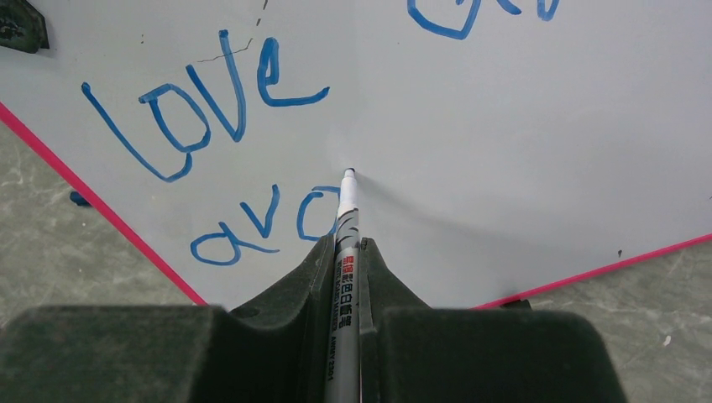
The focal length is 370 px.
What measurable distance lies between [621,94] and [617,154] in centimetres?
3.7

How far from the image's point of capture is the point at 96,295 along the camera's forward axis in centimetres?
33.5

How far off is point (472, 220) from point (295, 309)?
162 millimetres

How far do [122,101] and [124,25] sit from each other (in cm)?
3.2

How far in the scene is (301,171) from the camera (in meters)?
0.184

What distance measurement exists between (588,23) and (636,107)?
5.8 cm

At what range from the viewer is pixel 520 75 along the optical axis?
0.544 ft

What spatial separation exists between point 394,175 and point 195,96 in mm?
101

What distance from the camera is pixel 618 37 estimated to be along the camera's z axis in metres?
0.160

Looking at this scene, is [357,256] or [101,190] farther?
[101,190]

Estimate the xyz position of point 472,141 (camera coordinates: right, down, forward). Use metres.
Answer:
(0.056, -0.030, 0.184)

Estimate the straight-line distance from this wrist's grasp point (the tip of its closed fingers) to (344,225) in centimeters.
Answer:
0.8

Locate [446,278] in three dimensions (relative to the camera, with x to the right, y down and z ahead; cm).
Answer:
(5.7, 5.3, 24.7)

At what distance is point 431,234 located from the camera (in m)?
0.220

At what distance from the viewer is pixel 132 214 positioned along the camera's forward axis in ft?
0.616

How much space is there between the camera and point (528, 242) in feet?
0.767

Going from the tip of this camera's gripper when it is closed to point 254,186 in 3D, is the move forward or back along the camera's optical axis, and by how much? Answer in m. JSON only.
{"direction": "forward", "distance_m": 0.037}

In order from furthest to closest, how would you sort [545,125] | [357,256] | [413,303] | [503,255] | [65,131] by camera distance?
[503,255] → [545,125] → [65,131] → [357,256] → [413,303]

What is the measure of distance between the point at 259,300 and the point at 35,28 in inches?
5.51

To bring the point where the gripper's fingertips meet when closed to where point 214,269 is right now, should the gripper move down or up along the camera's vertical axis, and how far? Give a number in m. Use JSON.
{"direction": "down", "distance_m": 0.023}

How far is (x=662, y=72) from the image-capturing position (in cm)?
17.2

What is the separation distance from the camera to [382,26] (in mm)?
147

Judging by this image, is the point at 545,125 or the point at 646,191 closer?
the point at 545,125

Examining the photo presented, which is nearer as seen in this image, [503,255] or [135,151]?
[135,151]

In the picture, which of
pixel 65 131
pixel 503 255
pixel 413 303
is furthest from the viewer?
pixel 503 255

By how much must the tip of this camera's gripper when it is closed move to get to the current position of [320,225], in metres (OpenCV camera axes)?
(-0.018, -0.004, 0.057)

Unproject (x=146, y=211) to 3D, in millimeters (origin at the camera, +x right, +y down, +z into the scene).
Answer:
(-112, 6, 188)
